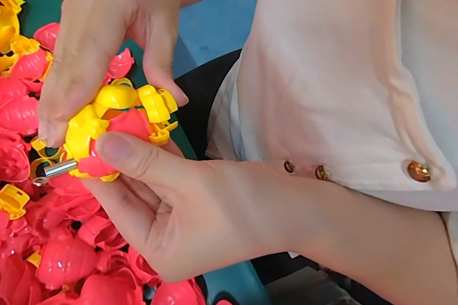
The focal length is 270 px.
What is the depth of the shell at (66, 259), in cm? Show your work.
Edges: (39, 264), (96, 263)
Physical span ≈ 4.9 cm
Span in pixels = sqrt((96 - 39)^2 + (264 - 263)^2) = 57 px
Depth = focal length * physical span / span in pixels = 270 * 4.9 / 57 = 23.2 cm
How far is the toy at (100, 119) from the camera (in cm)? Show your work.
Edges: (131, 82), (33, 182)
Physical span ≈ 7.9 cm
Span in pixels = sqrt((131 - 33)^2 + (182 - 82)^2) = 140 px
Depth = focal length * physical span / span in pixels = 270 * 7.9 / 140 = 15.2 cm
